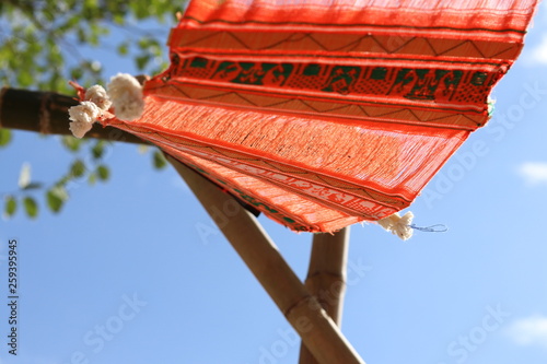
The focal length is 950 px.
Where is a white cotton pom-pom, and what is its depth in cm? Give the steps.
Position in the image: (126, 96)
Edges: (119, 73), (132, 119)
Size in pixels = √((132 - 119)² + (119 - 73)²) = 48 px
True size ≈ 4.9 cm
Depth = focal length × true size / size in pixels = 950 × 4.9 / 48 = 97.0 cm
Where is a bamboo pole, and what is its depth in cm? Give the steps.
Position in the image: (327, 278)
Edges: (314, 363), (335, 233)
Size in pixels = √((335 - 314)² + (363 - 233)²) = 132 px
True size ≈ 20.4 cm
Depth = focal length × true size / size in pixels = 950 × 20.4 / 132 = 146.8 cm
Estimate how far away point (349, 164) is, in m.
1.193
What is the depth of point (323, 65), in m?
1.048
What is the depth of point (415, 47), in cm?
107.1
